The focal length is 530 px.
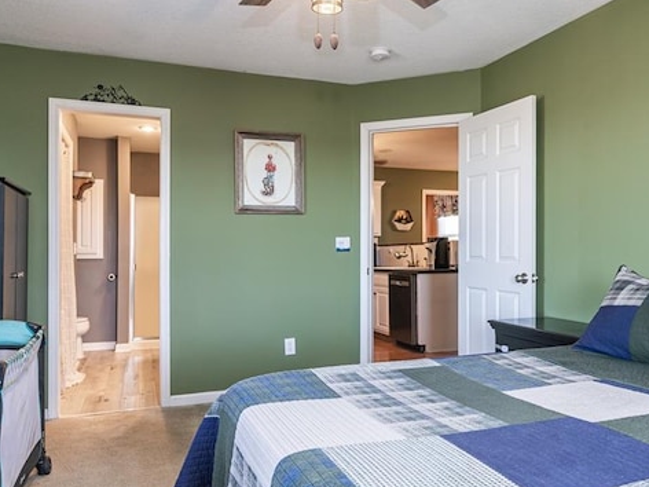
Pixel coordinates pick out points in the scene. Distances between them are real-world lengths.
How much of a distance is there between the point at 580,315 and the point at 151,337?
4989mm

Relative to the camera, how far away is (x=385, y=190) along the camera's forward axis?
319 inches

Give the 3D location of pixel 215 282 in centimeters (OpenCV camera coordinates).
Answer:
(-80, 29, 397)

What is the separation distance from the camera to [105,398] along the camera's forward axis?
4.10m

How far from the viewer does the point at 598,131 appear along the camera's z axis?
9.45 ft

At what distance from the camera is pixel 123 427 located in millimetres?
3383

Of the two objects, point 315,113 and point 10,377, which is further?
point 315,113

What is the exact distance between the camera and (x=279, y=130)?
13.6 ft

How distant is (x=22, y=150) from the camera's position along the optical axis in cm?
358

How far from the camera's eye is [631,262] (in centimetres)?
264

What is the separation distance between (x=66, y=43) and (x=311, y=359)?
9.01 feet

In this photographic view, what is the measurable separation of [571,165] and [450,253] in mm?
3486

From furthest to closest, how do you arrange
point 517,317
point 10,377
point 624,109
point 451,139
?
point 451,139 > point 517,317 > point 624,109 > point 10,377

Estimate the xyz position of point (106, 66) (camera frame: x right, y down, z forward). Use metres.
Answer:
(-1.48, -1.20, 3.76)

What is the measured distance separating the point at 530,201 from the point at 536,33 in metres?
1.05

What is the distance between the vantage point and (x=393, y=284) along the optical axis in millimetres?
6144

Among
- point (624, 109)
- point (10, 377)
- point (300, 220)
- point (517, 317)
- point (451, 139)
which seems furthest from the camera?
point (451, 139)

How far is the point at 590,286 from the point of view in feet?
9.61

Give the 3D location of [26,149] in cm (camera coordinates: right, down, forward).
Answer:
(-192, -61, 359)

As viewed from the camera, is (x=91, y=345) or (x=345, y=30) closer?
(x=345, y=30)

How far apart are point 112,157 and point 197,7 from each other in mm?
3631

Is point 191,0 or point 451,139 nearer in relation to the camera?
point 191,0

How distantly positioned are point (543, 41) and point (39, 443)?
11.7ft
